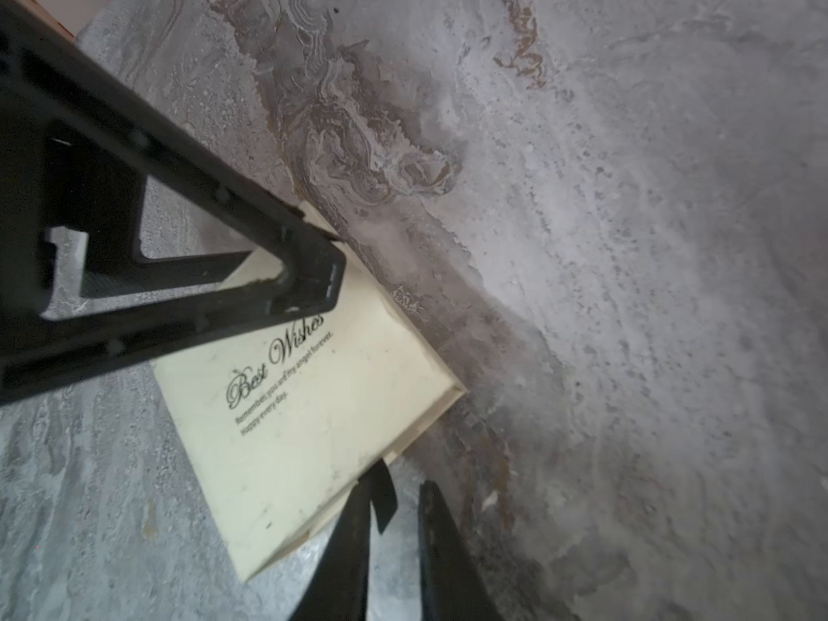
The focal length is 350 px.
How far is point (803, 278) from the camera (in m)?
0.105
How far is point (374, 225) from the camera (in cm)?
15.2
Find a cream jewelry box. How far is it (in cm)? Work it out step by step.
Pixel: (307, 431)
Edge pixels: (195, 474), (415, 327)
Size in the image = √((415 - 195)² + (474 - 327)²) = 265 px
Physical size ≈ 8.6 cm
Depth = focal length · physical size / size in the image = 350 · 8.6 / 265 = 11.4 cm
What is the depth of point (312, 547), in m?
0.124
